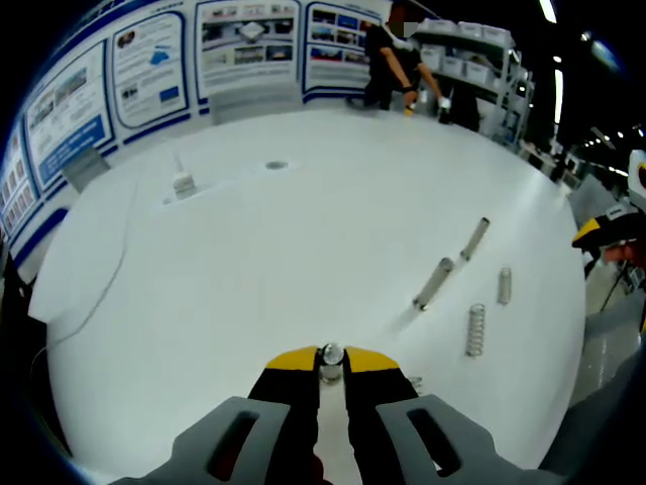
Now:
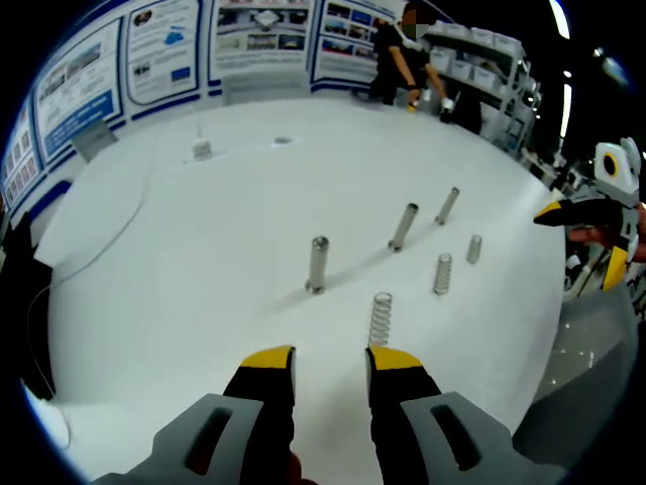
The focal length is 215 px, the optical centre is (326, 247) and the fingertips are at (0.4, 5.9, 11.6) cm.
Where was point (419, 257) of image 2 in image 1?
[447, 311]
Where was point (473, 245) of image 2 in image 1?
[503, 280]
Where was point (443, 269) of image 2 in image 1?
[476, 322]
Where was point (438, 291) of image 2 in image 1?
[472, 353]
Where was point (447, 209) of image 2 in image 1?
[474, 243]
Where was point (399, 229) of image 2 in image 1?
[426, 288]
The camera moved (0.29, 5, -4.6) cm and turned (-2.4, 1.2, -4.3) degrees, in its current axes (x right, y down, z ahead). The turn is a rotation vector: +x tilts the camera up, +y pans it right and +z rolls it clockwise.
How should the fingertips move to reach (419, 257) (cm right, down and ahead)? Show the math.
Match in image 1: (447, 311)
Lens distortion: too large to triangulate
Depth ≈ 22.6 cm
Right of the camera ≈ 10.5 cm
Down from the camera ≈ 1.1 cm
Offset = (right, down, depth) - fingertips = (10.5, 1.1, 22.6) - (0.4, 5.9, 11.6) = (10.1, -4.8, 11.0) cm
Between the fingers? no
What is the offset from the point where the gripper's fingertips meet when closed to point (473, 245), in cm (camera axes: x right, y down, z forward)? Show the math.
Match in image 1: (503, 280)
Lens distortion: too large to triangulate
Depth ≈ 23.8 cm
Right of the camera ≈ 19.7 cm
Down from the camera ≈ -0.3 cm
Offset = (right, down, depth) - fingertips = (19.7, -0.3, 23.8) - (0.4, 5.9, 11.6) = (19.3, -6.2, 12.2) cm
Between the fingers? no
